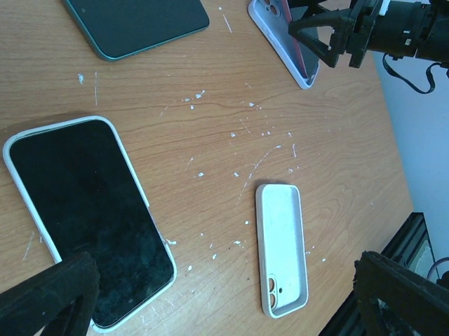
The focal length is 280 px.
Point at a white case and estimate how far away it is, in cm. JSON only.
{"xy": [283, 266], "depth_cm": 33.4}
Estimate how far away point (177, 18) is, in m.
0.282
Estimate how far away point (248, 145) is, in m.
0.333
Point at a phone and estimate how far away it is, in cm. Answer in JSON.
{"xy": [74, 175], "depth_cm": 19.5}
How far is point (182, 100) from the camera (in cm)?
28.0
